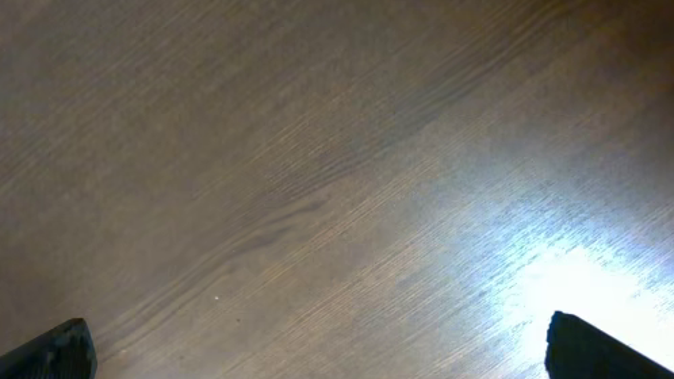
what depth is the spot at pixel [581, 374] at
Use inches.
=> 3.2 inches
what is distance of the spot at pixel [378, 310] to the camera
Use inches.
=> 15.7 inches
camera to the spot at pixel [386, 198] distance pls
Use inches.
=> 15.2 inches
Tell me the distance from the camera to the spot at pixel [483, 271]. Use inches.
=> 15.8 inches
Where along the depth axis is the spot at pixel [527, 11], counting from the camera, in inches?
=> 14.8 inches
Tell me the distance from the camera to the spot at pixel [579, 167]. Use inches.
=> 15.6 inches
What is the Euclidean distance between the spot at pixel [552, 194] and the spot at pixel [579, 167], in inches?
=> 1.3 inches
